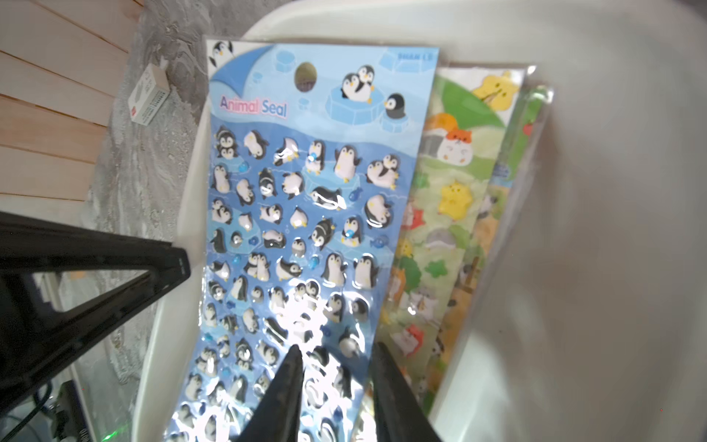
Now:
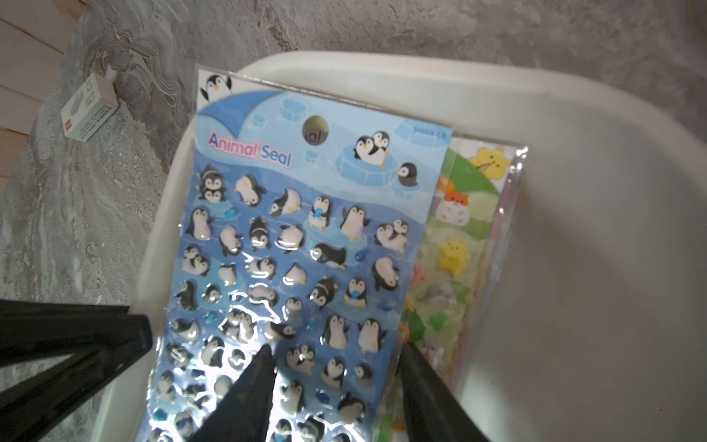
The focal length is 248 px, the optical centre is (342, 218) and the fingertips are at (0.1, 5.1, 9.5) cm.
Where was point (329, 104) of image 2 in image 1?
[315, 48]
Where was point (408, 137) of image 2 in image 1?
[393, 66]
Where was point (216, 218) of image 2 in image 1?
[233, 173]
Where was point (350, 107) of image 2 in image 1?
[333, 47]
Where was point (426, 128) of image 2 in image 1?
[411, 53]
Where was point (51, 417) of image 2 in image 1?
[119, 316]
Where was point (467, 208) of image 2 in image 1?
[470, 146]
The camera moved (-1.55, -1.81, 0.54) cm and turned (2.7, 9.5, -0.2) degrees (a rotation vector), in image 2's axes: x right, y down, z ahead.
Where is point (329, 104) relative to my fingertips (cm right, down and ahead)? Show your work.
In image 1: (315, 48)
Lens distortion: small, but non-square pixels can throw off triangulation
Depth by eye: about 8.7 cm
Right of the camera: about -0.4 cm
Down from the camera: about -3.7 cm
Offset = (right, down, depth) - fingertips = (-0.4, -3.7, 8.7) - (0.1, 5.1, 9.5) = (-0.5, -8.8, -0.8) cm
Is that point where the fingertips would close? no
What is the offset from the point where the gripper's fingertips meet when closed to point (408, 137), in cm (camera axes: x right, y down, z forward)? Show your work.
In image 1: (393, 66)
Lens distortion: small, but non-square pixels can throw off triangulation
Depth by eye: about 8.3 cm
Right of the camera: about 2.2 cm
Down from the camera: about -2.5 cm
Offset = (right, down, depth) - fingertips = (2.2, -2.5, 8.3) - (0.1, 5.1, 9.5) = (2.1, -7.6, -1.2) cm
Is that point where the fingertips would close? no
